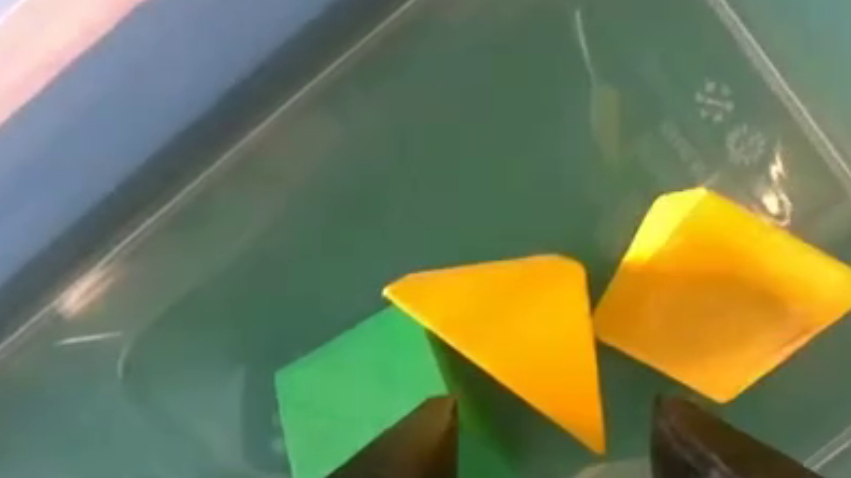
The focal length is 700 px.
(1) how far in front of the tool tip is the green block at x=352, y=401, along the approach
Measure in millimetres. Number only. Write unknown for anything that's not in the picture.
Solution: 12
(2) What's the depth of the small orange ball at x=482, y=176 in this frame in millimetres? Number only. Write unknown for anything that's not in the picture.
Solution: unknown
